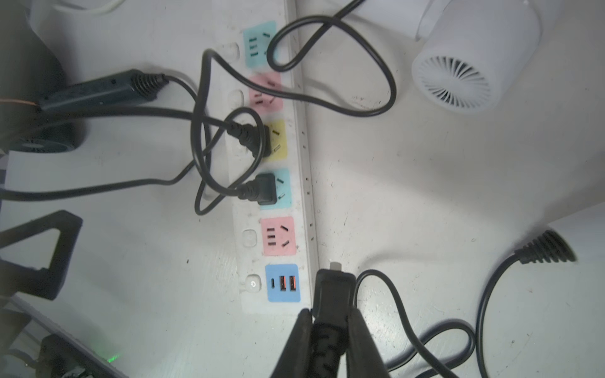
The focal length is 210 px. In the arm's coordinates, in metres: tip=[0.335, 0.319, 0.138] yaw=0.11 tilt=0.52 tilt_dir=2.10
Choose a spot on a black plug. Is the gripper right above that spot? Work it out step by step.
Black plug: at (334, 287)
Spot straight below the gripper: (323, 317)
Error right in the picture ~ 0.004 m
Error up in the picture ~ 0.013 m
Picture right, in the arm's axes = (cos(yaw), sin(yaw)) = (cos(0.11), sin(0.11)) = (0.994, 0.110)
Picture up, in the arm's axes = (-sin(yaw), cos(yaw)) = (-0.110, 0.994)
Move = error right * picture right + error up * picture up = 0.004 * (0.994, 0.110) + 0.013 * (-0.110, 0.994) = (0.003, 0.013) m
Goal = tip + move = (0.335, 0.319) + (0.003, 0.013) = (0.338, 0.332) m
Distance to move = sqrt(0.003**2 + 0.013**2) = 0.013 m
Lined up (within 0.02 m)? 0.013 < 0.02, so yes
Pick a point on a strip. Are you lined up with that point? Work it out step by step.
Strip: at (252, 213)
Spot straight below the gripper: (323, 317)
Error right in the picture ~ -0.090 m
Error up in the picture ~ 0.035 m
Picture right, in the arm's axes = (cos(yaw), sin(yaw)) = (cos(0.11), sin(0.11)) = (0.994, 0.110)
Picture up, in the arm's axes = (-sin(yaw), cos(yaw)) = (-0.110, 0.994)
Move = error right * picture right + error up * picture up = -0.090 * (0.994, 0.110) + 0.035 * (-0.110, 0.994) = (-0.093, 0.025) m
Goal = tip + move = (0.335, 0.319) + (-0.093, 0.025) = (0.242, 0.344) m
Distance to move = sqrt((-0.093)**2 + 0.025**2) = 0.096 m
Lined up (within 0.02 m)? 0.096 >= 0.02, so no
